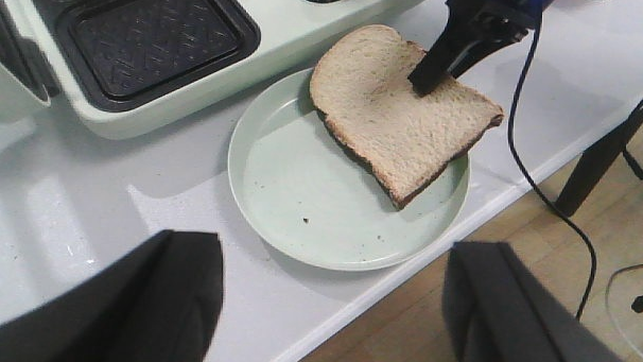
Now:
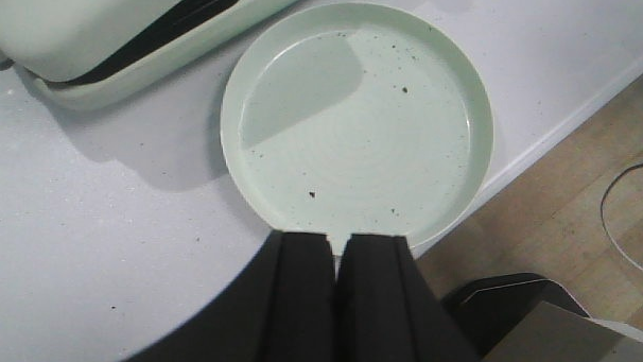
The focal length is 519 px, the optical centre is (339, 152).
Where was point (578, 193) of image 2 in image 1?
[591, 299]
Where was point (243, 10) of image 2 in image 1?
[255, 61]
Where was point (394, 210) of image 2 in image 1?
[379, 237]
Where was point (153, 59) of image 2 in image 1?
[176, 96]
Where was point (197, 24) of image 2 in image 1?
[216, 70]
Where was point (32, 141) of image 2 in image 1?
[64, 169]
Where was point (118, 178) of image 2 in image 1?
[134, 202]
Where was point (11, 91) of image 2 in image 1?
[52, 129]
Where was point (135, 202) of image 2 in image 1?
[147, 222]
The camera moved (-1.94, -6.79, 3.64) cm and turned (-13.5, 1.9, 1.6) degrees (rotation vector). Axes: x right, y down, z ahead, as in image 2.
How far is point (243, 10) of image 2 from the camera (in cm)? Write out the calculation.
In image 1: (255, 61)
Lens distortion: small
With the camera's turn undone = (255, 61) rotated by (13.5, -1.9, -1.6) degrees = (226, -71)
Parallax in y = -71 - 10 = -81 px
Pixels from centre = -71 - 152 = -223 px
Depth = (focal length × move down - pixels from centre × move ahead) / parallax = (519 × (-6.79) - (-223) × 3.64) / (-81) = (-3524.01 - (-811.72)) / (-81) = -2712.29 / (-81) = 33.5 cm
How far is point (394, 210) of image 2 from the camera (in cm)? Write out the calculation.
In image 1: (379, 237)
Lens distortion: small
With the camera's turn undone = (379, 237) rotated by (13.5, -1.9, -1.6) degrees = (362, 113)
Parallax in y = 113 - 210 = -97 px
Pixels from centre = 113 - 152 = -39 px
Depth = (focal length × move down - pixels from centre × move ahead) / parallax = (519 × (-6.79) - (-39) × 3.64) / (-97) = (-3524.01 - (-141.96)) / (-97) = -3382.05 / (-97) = 34.9 cm
